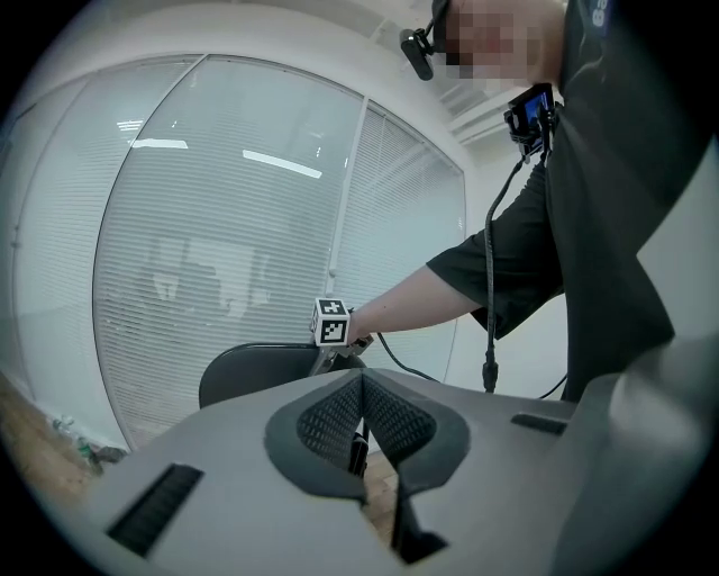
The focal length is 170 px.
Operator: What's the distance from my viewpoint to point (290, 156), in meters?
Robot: The depth is 0.656 m.
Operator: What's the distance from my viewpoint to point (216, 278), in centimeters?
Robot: Estimated at 55.9 cm.
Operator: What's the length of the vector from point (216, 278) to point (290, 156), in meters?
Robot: It's about 0.642 m.
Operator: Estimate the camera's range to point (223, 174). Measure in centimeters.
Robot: The camera is 52.3 cm from point (223, 174).
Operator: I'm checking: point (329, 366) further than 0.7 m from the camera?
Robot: no
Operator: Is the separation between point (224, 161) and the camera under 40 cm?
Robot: no
